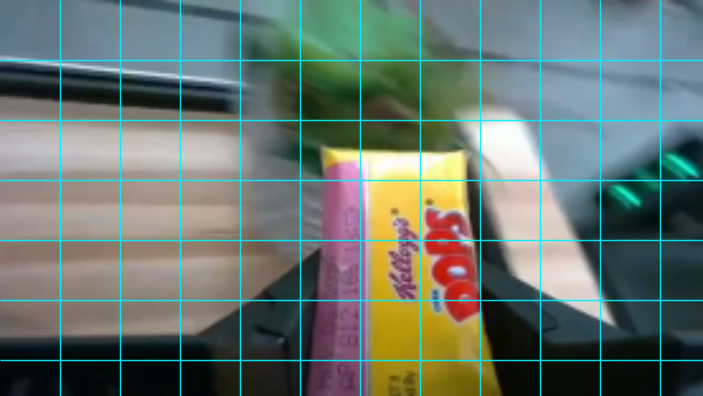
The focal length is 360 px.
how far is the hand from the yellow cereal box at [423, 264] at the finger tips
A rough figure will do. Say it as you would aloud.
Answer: three centimetres
